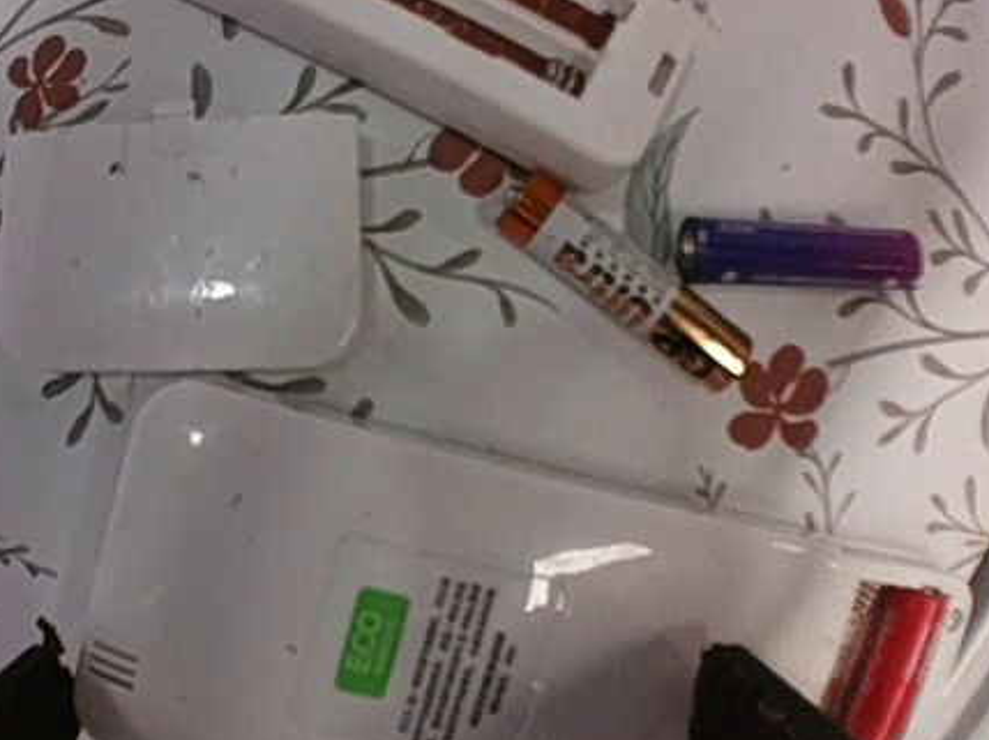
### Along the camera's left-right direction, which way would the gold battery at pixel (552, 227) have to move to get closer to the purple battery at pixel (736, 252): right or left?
right

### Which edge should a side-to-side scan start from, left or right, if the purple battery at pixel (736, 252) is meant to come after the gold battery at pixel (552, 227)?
left

